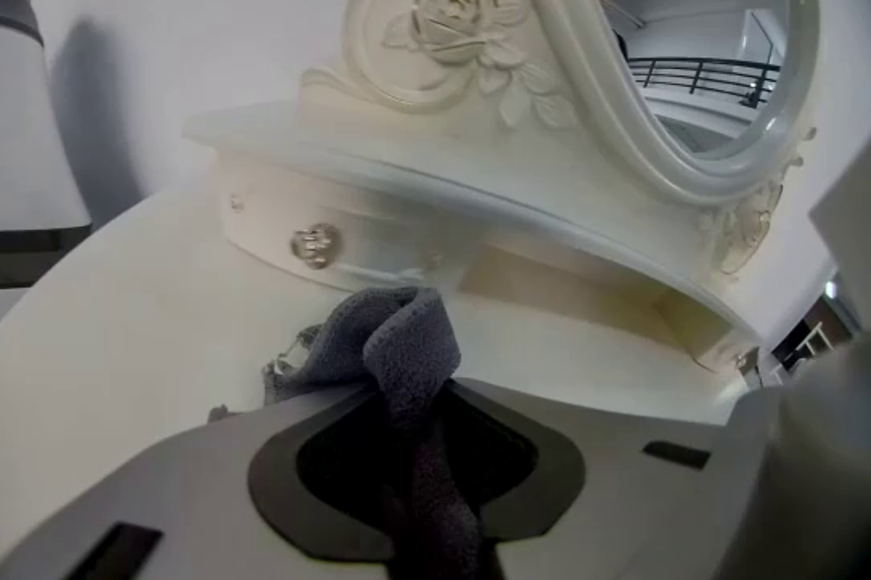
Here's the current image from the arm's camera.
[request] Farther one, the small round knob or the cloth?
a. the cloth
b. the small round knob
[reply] b.
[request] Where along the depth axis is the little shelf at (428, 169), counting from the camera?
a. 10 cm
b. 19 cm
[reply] a.
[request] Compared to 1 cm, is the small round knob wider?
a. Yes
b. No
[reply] a.
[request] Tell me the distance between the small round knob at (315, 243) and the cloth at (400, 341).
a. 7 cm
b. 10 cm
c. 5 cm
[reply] a.
